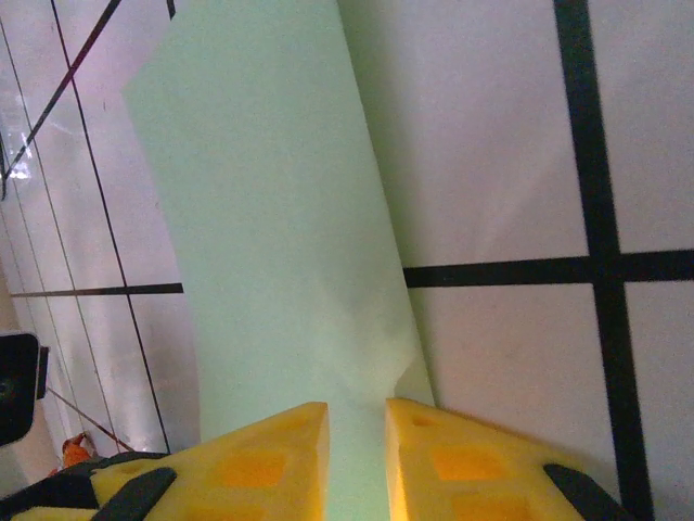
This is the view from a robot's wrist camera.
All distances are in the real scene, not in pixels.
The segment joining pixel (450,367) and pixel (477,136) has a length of 0.042 metres.
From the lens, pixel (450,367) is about 0.081 metres away.
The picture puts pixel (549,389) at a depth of 0.068 metres.
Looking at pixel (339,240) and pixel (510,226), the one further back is pixel (339,240).
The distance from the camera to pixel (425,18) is 0.069 metres.
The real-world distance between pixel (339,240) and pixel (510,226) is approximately 0.038 metres.
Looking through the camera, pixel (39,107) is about 0.237 metres away.
